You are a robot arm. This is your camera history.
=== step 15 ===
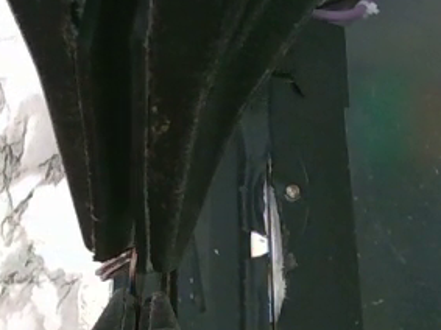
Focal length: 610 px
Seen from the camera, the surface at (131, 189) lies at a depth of 0.100m.
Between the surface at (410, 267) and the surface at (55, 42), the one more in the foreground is the surface at (55, 42).
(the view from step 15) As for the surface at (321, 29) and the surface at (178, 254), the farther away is the surface at (321, 29).
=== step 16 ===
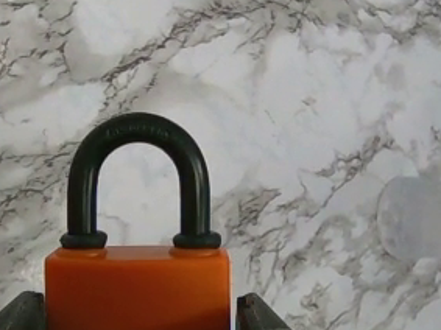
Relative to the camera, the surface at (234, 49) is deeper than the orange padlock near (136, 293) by 0.248m.
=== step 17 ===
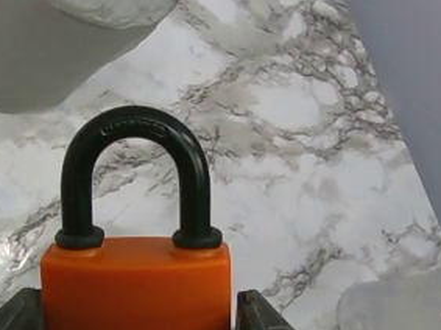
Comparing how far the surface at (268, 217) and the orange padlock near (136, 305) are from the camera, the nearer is the orange padlock near (136, 305).
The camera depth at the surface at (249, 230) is 0.438m.
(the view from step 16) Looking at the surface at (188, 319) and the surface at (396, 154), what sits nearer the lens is the surface at (188, 319).
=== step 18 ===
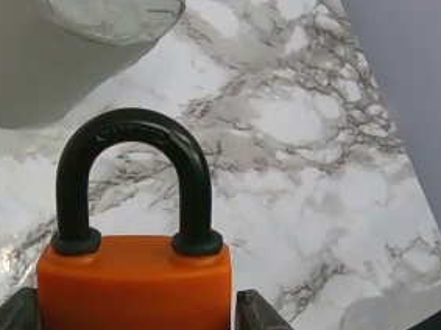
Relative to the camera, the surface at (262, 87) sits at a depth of 0.499m.
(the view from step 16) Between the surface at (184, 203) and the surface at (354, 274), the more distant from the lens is the surface at (354, 274).
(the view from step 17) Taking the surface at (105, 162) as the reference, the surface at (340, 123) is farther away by 0.172m.
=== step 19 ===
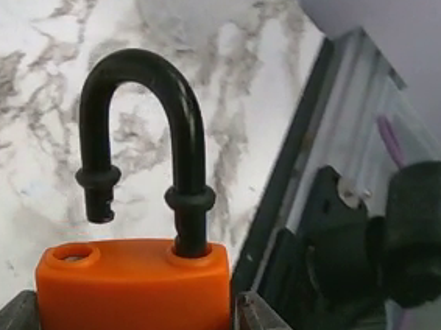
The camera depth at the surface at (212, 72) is 0.501m.
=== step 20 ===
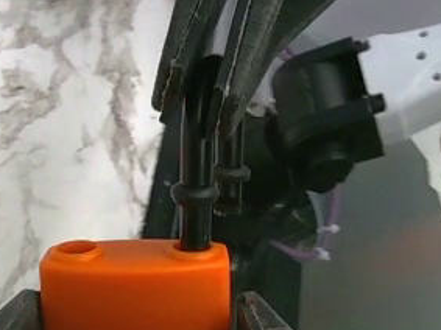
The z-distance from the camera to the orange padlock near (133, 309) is 0.127m.
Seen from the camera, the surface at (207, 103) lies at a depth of 0.125m.
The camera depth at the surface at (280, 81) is 0.458m.
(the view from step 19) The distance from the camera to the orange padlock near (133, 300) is 0.124m.
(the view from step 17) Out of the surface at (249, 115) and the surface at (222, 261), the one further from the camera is the surface at (249, 115).
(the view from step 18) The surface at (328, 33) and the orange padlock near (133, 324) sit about 0.497m from each other.
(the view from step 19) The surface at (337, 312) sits 0.483m from the camera.
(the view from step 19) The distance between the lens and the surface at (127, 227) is 0.387m.
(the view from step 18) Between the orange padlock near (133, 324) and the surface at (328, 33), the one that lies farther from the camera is the surface at (328, 33).
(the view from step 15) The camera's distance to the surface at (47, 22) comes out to 0.078m.
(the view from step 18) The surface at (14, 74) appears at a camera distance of 0.295m.
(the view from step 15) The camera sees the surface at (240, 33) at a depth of 0.099m.
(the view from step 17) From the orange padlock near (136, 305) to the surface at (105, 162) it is 0.259m.
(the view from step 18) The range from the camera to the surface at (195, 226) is 0.130m.
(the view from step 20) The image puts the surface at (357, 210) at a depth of 0.642m.
